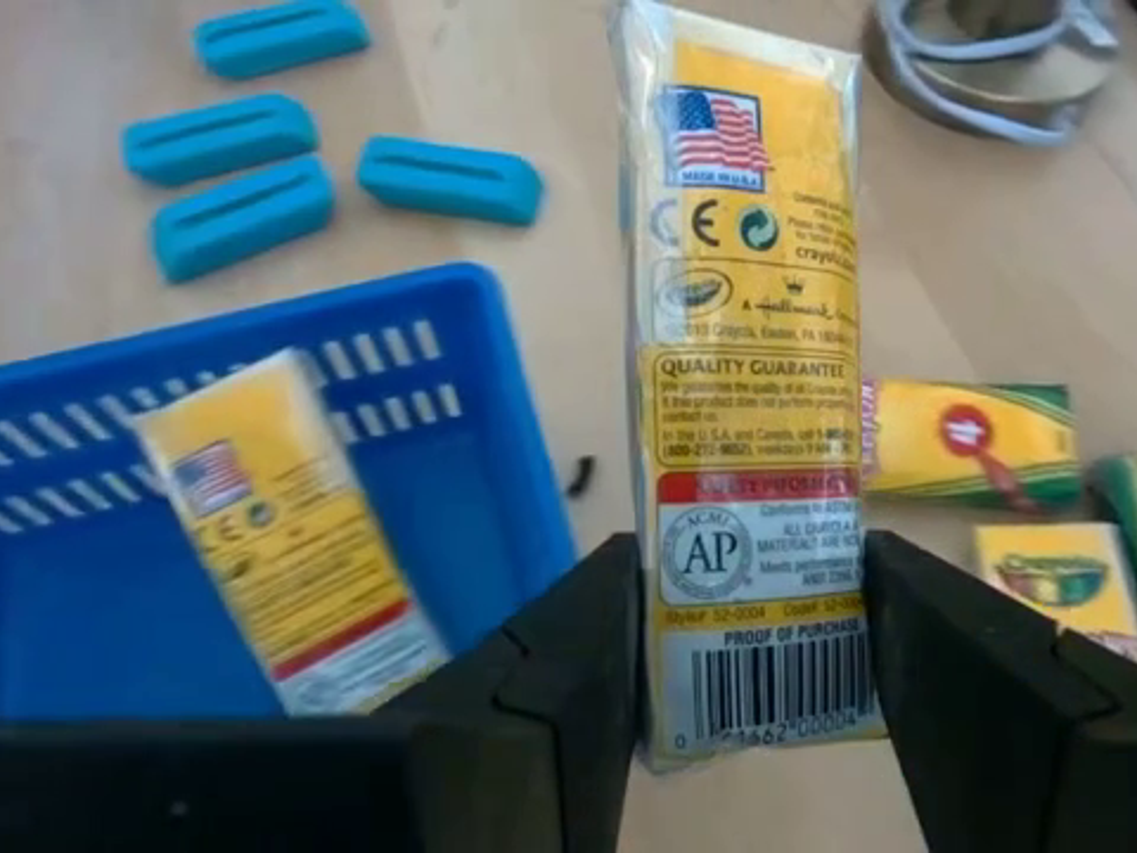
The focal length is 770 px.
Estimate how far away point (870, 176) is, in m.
0.272
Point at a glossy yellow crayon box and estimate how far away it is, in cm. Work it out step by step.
Pixel: (242, 449)
Edges: (217, 583), (367, 507)
Span in pixels = sqrt((367 - 217)^2 + (583 - 507)^2) = 168 px
Real span ≈ 3.4 cm
Distance from the camera = focal length * real span / span in pixels = 770 * 3.4 / 168 = 15.6 cm
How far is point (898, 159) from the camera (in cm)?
27.7
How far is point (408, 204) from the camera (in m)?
0.251
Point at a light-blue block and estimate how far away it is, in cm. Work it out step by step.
Pixel: (264, 209)
Edges: (154, 250), (330, 185)
Span in pixels = sqrt((330 - 154)^2 + (250 - 185)^2) = 188 px
Real span ≈ 5.5 cm
Distance from the camera = focal length * real span / span in pixels = 770 * 5.5 / 188 = 22.5 cm
